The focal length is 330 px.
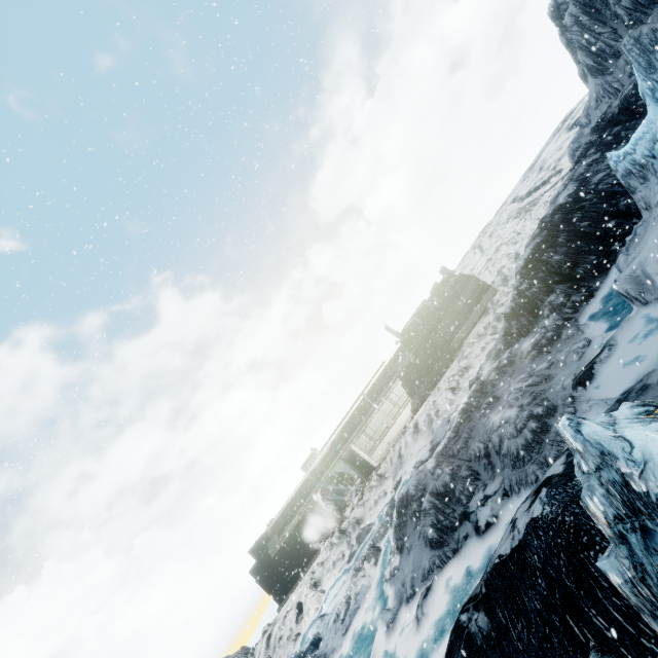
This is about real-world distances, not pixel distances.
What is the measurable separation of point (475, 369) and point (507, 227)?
93.1 feet

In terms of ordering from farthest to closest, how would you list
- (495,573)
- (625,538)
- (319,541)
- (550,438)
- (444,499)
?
(319,541) > (444,499) > (550,438) > (495,573) > (625,538)

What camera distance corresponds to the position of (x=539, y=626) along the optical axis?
5137 millimetres

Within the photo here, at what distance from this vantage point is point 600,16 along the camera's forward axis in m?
22.7

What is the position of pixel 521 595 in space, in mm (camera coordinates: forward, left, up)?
(5609, -3287, -4549)

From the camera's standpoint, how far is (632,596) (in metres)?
2.13

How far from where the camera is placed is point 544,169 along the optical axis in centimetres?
4450

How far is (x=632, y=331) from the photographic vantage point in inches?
368

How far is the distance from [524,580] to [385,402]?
75.3 feet

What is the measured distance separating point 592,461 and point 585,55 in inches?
1374

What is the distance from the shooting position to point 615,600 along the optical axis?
4.39 meters

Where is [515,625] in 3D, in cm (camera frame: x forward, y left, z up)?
(550, -312, -496)

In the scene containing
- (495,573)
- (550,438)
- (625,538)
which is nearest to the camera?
(625,538)

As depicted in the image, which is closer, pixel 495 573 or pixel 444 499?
pixel 495 573

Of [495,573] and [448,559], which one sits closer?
[495,573]

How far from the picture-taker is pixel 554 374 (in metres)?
11.1

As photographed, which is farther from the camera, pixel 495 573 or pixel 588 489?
pixel 495 573

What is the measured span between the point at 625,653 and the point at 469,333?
1012 inches

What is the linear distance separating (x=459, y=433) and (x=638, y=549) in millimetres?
11690

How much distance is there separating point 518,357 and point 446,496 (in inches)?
256

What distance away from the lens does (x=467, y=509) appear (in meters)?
10.3

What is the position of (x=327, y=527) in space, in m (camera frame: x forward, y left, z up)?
(27.98, 0.13, -16.92)

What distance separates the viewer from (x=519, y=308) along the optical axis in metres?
16.5
